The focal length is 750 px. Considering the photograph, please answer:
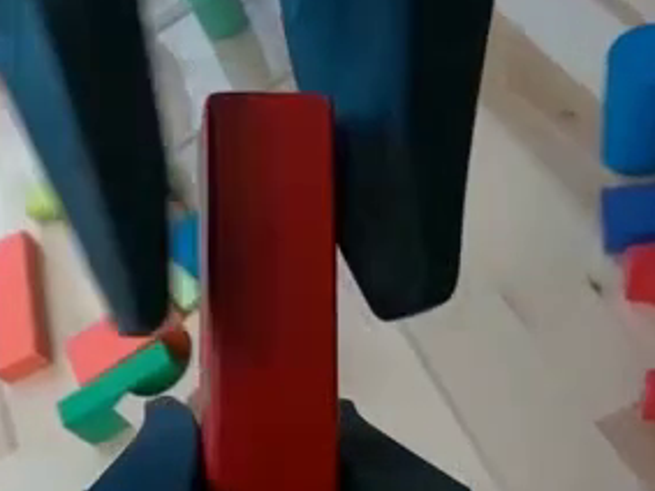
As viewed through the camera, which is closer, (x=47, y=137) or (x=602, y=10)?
(x=47, y=137)

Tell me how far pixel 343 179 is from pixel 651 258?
24.1cm

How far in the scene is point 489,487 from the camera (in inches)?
11.87

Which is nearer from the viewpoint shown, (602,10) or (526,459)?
(526,459)

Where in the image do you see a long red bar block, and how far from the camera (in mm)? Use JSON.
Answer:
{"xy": [269, 387], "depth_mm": 83}

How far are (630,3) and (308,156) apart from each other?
1.227 feet

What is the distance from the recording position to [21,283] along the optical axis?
15.85 inches

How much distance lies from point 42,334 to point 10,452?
0.07m

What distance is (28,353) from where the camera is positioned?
375mm

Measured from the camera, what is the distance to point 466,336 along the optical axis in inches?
13.31

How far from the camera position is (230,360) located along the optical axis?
8.3 centimetres

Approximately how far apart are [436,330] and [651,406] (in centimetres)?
8.9

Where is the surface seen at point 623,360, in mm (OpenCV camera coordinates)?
(114, 46, 317)

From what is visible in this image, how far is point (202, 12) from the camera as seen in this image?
47.1 cm

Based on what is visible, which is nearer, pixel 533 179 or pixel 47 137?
pixel 47 137

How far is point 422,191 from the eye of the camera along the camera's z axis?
0.274 feet

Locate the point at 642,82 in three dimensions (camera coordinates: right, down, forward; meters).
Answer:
(0.114, -0.060, 0.312)

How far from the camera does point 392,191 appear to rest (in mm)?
86
